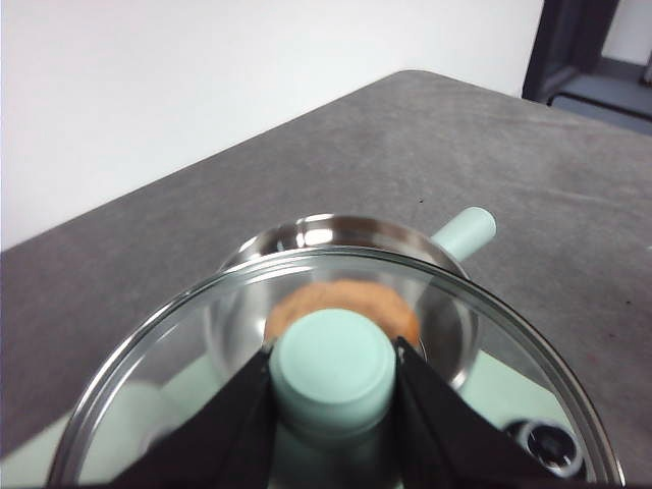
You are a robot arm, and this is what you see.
[INFO] straight-line distance the surface at 487,197 to the surface at 99,322: 45.8 centimetres
[INFO] the surface at 635,444 z-depth: 34.4 centimetres
[INFO] straight-line distance the surface at 563,224 to the surface at 635,444: 26.6 centimetres
